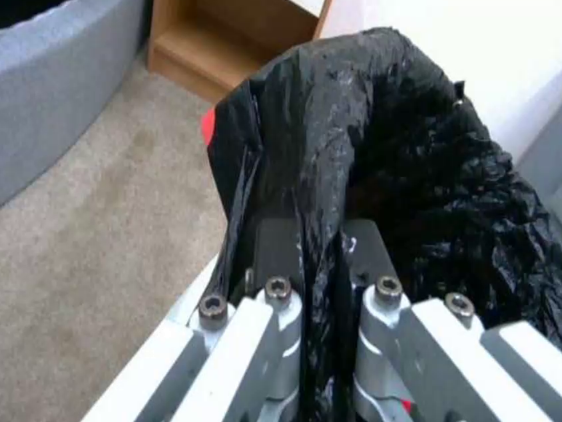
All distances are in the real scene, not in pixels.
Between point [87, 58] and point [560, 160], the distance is 1295 millimeters.
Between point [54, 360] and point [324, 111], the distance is 466 millimeters.
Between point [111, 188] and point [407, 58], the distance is 588 millimeters.
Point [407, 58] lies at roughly 166 millimeters from the camera.
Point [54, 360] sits 423 millimeters from the camera.
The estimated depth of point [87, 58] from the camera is 601 millimeters.
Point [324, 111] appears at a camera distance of 123 millimeters.
